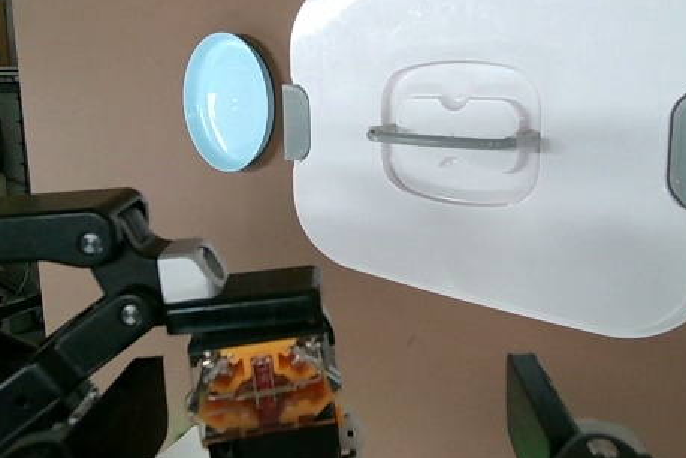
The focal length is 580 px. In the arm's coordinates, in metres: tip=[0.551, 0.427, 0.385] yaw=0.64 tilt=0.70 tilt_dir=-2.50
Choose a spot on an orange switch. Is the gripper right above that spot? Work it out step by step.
Orange switch: pixel (262, 391)
Where the gripper would land: (335, 365)
Error right in the image ≈ 0.001 m
Error up in the image ≈ 0.005 m, ignoring height (the point only appears below the landing spot because of the viewpoint)
Image right, in the arm's axes = (cos(yaw), sin(yaw)) = (cos(0.64), sin(0.64)) = (0.802, 0.597)
Image up, in the arm's axes = (-sin(yaw), cos(yaw)) = (-0.597, 0.802)
Move = error right · image right + error up · image up = 0.001 · (0.802, 0.597) + 0.005 · (-0.597, 0.802) = (-0.002, 0.005) m
Goal = tip + move = (0.551, 0.427) + (-0.002, 0.005) = (0.549, 0.432) m
Distance to move = √((-0.002)² + 0.005²) = 0.005 m
Lined up (within 0.02 m)? 0.005 < 0.02, so yes
